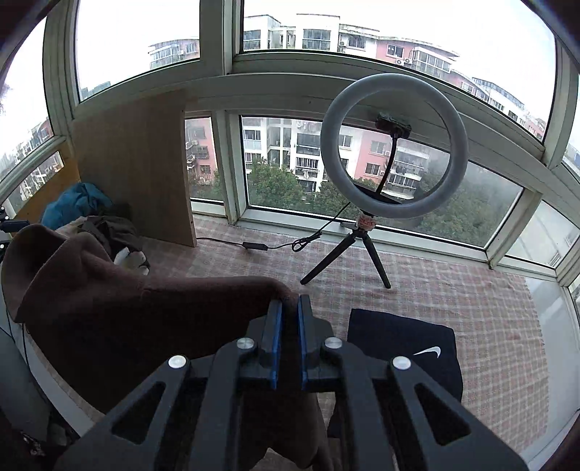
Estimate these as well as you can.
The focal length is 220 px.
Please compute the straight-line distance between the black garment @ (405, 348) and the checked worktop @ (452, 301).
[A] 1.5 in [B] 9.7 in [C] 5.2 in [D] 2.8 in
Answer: [B] 9.7 in
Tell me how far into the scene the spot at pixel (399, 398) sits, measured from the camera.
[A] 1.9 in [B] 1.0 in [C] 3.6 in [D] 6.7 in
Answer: [A] 1.9 in
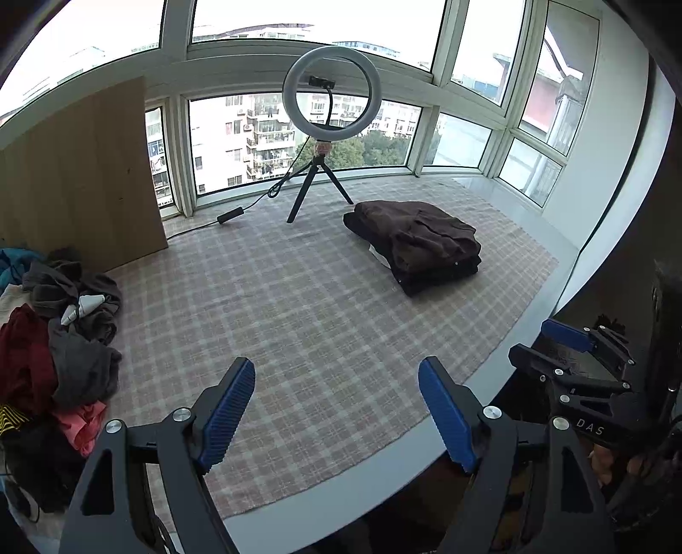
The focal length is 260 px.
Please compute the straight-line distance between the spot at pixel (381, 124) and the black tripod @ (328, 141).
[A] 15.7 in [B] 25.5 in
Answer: [A] 15.7 in
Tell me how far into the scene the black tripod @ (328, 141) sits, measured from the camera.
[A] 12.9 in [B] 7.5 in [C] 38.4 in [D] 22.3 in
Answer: [D] 22.3 in
